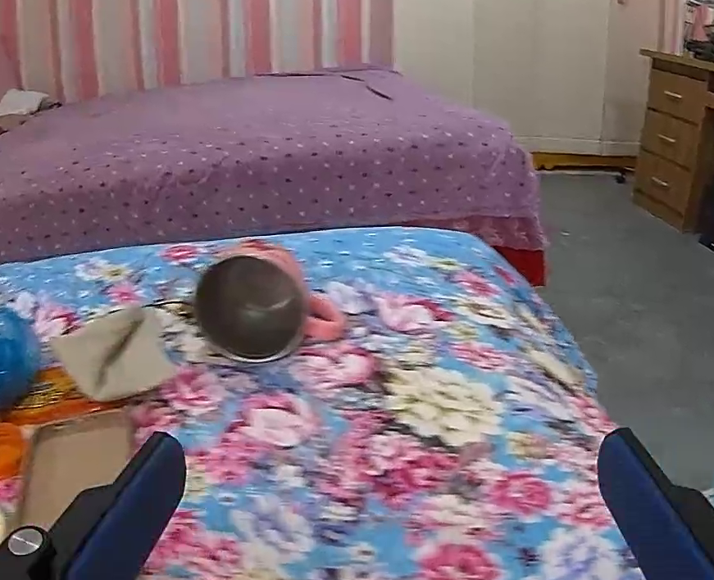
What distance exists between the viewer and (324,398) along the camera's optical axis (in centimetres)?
30.7

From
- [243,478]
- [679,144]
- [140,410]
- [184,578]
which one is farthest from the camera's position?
[679,144]

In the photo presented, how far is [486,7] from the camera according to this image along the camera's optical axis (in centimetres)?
211.9

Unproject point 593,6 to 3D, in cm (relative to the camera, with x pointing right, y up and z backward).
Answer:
(121.5, 150.0, -215.3)

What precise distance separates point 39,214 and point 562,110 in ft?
8.00

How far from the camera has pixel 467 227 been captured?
1.08 metres

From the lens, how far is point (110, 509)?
7.7 cm

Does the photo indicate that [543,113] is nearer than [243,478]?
No

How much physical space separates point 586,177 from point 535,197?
1.69 meters

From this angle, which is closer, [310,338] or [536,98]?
[310,338]

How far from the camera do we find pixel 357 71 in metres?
2.27

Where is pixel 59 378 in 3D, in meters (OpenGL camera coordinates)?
(-0.220, -0.064, -0.324)

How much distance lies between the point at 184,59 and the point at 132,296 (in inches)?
104.58

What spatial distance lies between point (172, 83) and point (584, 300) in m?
2.47

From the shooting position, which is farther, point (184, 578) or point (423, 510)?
point (423, 510)

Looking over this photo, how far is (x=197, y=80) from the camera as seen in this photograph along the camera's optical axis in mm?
2642

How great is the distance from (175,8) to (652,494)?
305.0 cm

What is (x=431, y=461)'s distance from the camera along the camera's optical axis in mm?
259

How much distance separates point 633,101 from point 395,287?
2731 millimetres

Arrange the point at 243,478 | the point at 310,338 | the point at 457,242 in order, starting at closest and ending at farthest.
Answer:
the point at 243,478
the point at 310,338
the point at 457,242

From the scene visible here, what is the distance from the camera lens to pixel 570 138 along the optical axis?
98.19 inches

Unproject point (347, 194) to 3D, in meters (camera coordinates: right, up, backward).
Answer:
(-0.019, 0.194, -1.022)

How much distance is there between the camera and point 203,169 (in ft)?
3.16
